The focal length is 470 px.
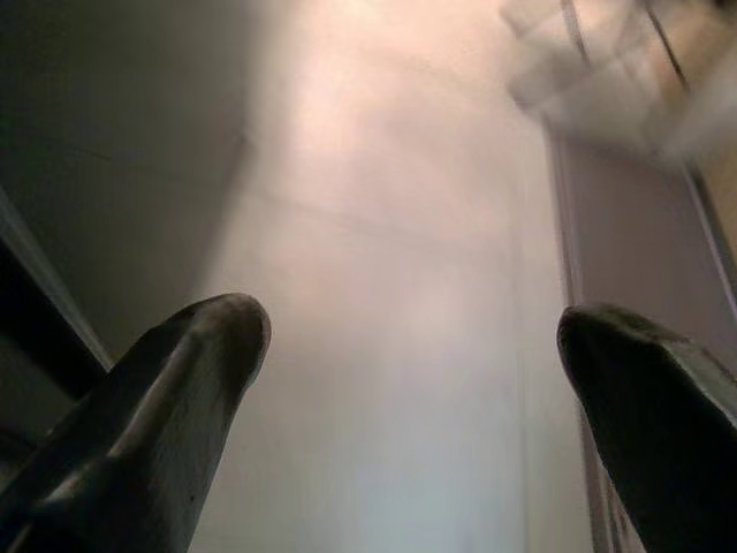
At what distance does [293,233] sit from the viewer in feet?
2.858

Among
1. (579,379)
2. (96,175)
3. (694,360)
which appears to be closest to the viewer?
(694,360)

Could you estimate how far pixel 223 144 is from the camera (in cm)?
91.1

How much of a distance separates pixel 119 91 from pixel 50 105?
11.9 centimetres

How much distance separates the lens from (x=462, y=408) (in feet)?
2.685

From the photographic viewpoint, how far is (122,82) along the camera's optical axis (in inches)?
35.44

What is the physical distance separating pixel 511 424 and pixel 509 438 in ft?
0.080

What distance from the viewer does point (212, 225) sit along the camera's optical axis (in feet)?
2.744

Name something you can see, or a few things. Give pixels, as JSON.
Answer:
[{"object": "folding chair", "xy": [599, 81]}]

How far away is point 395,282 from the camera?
885 millimetres

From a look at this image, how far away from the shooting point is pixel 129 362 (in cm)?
7.0

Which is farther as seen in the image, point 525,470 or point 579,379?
point 525,470

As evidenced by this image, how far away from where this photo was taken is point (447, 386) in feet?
2.708

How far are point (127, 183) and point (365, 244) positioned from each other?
44.2 centimetres

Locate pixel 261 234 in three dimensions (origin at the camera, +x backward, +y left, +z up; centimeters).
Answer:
(-85.3, 19.7, 7.0)

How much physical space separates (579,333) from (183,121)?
3.141 ft

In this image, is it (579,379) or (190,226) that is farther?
(190,226)

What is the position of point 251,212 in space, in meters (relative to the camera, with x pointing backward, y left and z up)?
(-0.868, 0.219, 0.112)
